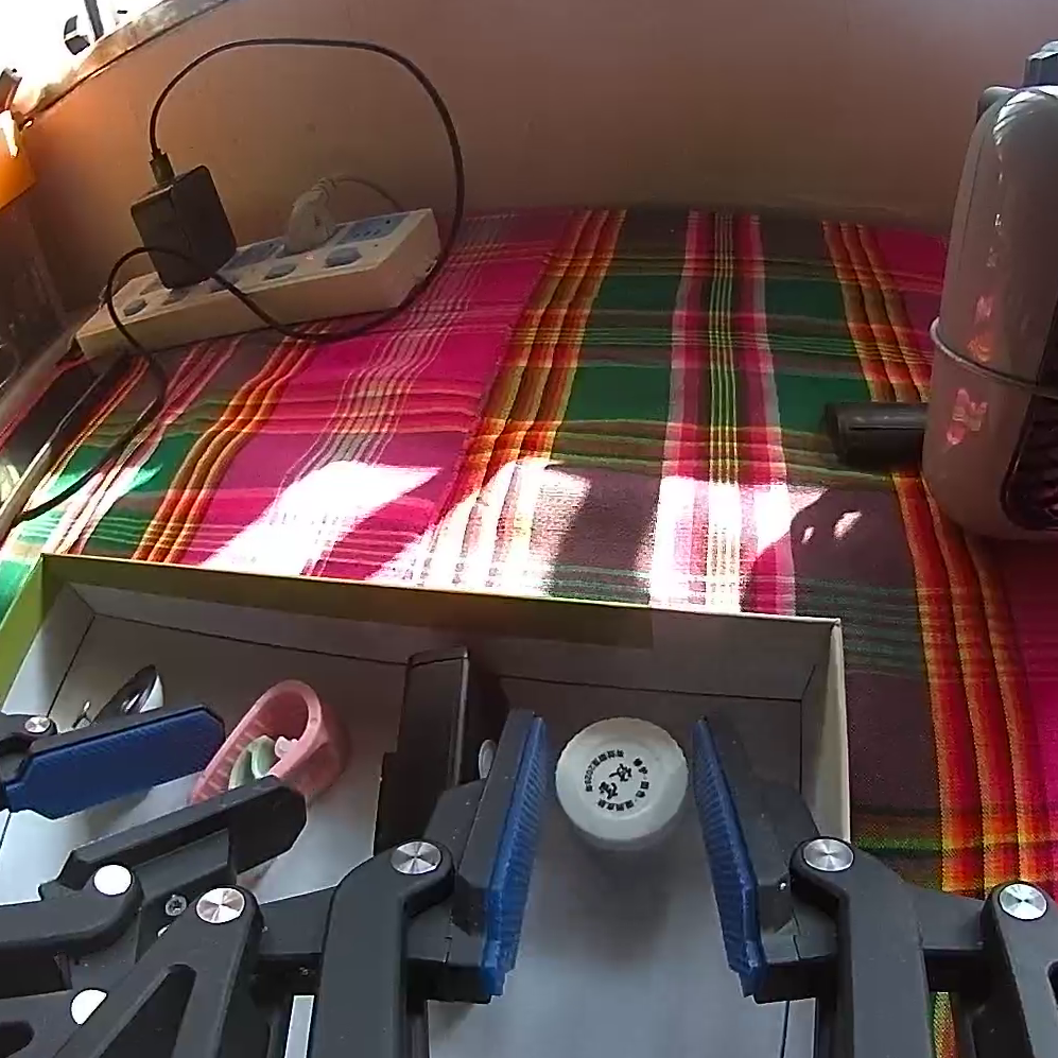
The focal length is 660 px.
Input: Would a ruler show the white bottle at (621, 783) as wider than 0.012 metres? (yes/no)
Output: yes
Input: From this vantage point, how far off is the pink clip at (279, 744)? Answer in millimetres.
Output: The depth is 134 millimetres.
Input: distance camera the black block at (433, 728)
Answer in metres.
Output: I'd say 0.124 metres.
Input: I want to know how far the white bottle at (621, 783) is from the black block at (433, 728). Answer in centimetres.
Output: My estimate is 3.9 centimetres.
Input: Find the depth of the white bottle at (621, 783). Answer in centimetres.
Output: The depth is 12.3 centimetres.
